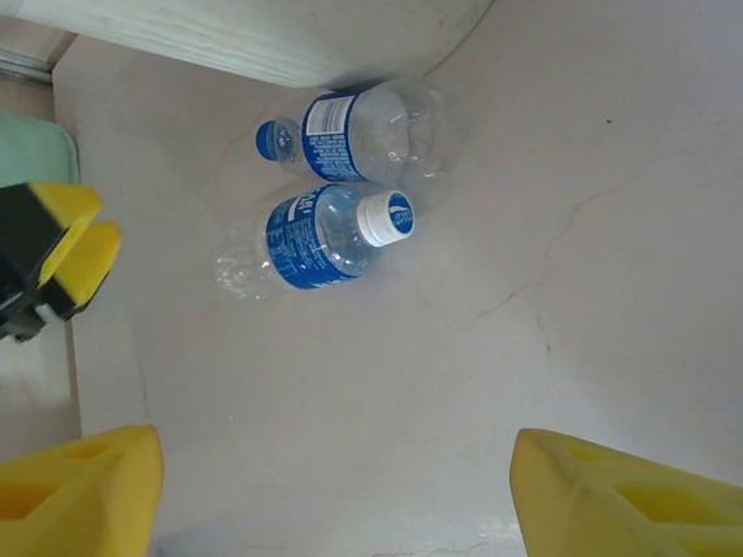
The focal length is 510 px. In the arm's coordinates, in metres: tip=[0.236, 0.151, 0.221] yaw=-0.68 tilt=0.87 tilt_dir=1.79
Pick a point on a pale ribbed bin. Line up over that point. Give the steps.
Pale ribbed bin: at (287, 22)
Going straight down, the gripper lands at: (627, 349)
Offset right in the picture ~ -0.112 m
Offset up in the picture ~ 0.153 m
Picture right, in the arm's axes = (cos(yaw), sin(yaw)) = (cos(-0.68), sin(-0.68)) = (0.778, -0.629)
Picture up, in the arm's axes = (-sin(yaw), cos(yaw)) = (0.629, 0.778)
Move = offset right * picture right + offset up * picture up = -0.112 * (0.778, -0.629) + 0.153 * (0.629, 0.778) = (0.009, 0.189) m
New position = tip + move = (0.236, 0.151) + (0.009, 0.189) = (0.245, 0.340) m
Length of the move = sqrt(0.009**2 + 0.189**2) = 0.189 m
Already lined up (within 0.02 m)? 0.189 >= 0.02, so no
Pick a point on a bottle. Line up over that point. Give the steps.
Bottle: at (325, 234)
Going straight down, the gripper lands at: (627, 349)
Offset right in the picture ~ -0.149 m
Offset up in the picture ~ 0.061 m
Picture right, in the arm's axes = (cos(yaw), sin(yaw)) = (cos(-0.68), sin(-0.68)) = (0.778, -0.629)
Picture up, in the arm's axes = (-sin(yaw), cos(yaw)) = (0.629, 0.778)
Move = offset right * picture right + offset up * picture up = -0.149 * (0.778, -0.629) + 0.061 * (0.629, 0.778) = (-0.078, 0.141) m
New position = tip + move = (0.236, 0.151) + (-0.078, 0.141) = (0.158, 0.292) m
Length of the move = sqrt((-0.078)**2 + 0.141**2) = 0.161 m
Already lined up (within 0.02 m)? 0.161 >= 0.02, so no
